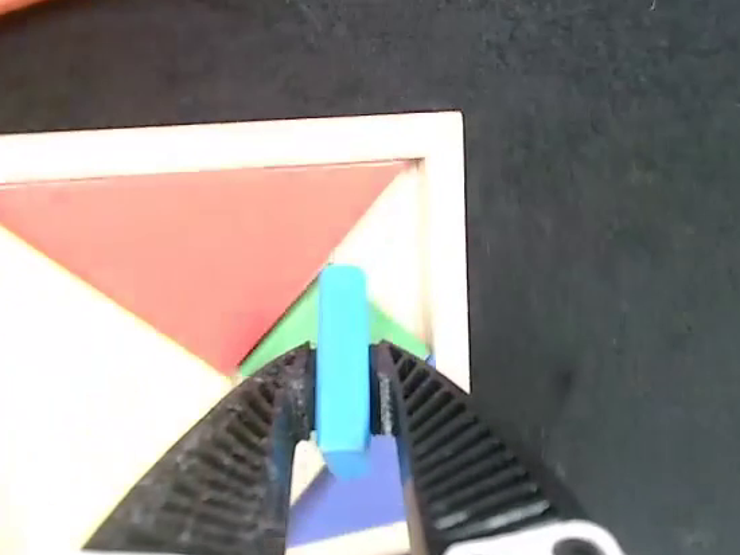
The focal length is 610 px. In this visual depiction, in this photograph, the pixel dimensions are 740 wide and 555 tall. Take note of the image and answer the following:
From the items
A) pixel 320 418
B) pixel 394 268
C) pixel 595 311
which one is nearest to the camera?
pixel 320 418

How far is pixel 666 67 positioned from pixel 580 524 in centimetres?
15.1

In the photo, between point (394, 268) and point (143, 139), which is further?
point (394, 268)

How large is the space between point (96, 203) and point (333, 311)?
0.200ft

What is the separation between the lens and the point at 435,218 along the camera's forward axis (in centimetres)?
16.6

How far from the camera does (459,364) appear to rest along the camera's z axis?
17.8 cm

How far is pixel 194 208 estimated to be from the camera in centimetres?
14.8

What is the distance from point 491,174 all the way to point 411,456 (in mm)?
99

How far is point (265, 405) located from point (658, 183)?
14.4cm

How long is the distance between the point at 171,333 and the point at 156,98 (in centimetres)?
5.6

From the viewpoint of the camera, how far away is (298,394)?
0.117 meters

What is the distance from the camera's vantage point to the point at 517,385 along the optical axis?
18.9 cm

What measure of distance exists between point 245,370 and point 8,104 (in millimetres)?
80

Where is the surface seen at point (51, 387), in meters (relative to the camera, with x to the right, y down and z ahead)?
(-0.076, 0.026, 0.149)

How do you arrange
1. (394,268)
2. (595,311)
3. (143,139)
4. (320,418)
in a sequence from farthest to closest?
1. (595,311)
2. (394,268)
3. (143,139)
4. (320,418)

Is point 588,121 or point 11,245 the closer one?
point 11,245

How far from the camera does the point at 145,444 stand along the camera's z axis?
158 millimetres

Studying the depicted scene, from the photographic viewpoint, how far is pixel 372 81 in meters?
0.155

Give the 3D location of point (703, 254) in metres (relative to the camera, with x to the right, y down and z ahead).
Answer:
(0.109, -0.008, 0.199)

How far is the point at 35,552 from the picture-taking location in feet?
0.515

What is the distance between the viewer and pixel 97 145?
5.48 inches

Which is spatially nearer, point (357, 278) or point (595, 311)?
point (357, 278)

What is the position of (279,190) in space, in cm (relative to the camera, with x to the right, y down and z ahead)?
(-2.2, -2.2, 15.2)
